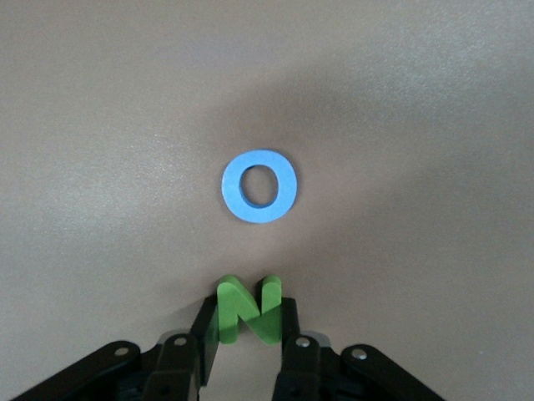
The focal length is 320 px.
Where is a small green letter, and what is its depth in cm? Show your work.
Position in the image: (236, 302)
Edge pixels: (219, 309), (279, 309)
Apparent span = 279 - 219 = 60 px
Real span ~ 2.8 cm
Distance from the camera = focal length * real span / apparent span = 320 * 2.8 / 60 = 14.9 cm
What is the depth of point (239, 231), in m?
0.152
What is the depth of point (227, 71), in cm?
14.0
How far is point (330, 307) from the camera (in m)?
0.158
